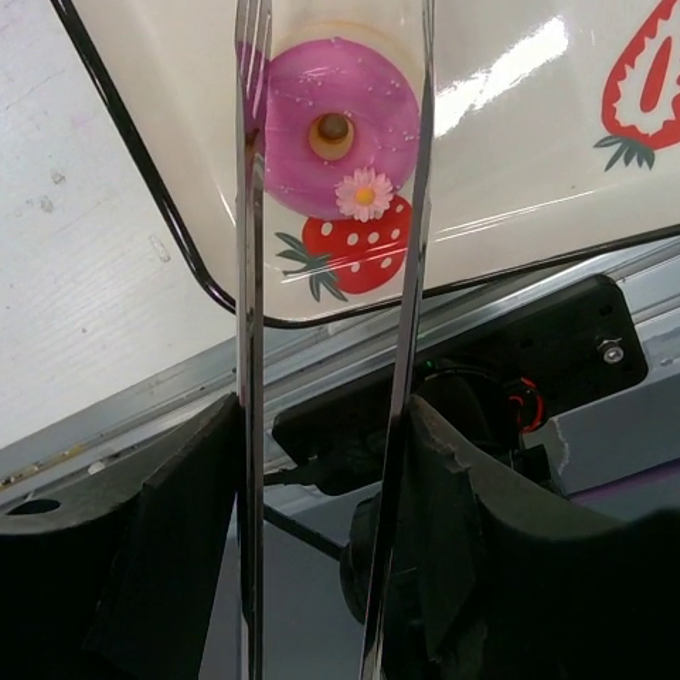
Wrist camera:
the round pink-iced doughnut @ 340,77 offset from the jaw tips along pointing direction (metres): 0.106
the tray @ 602,123 distance along gripper axis (metres): 0.129
the tray @ 602,123 L/R of the gripper: right
the round pink-iced doughnut @ 340,77 lateral offset from jaws (metres; count right as positive): +0.004
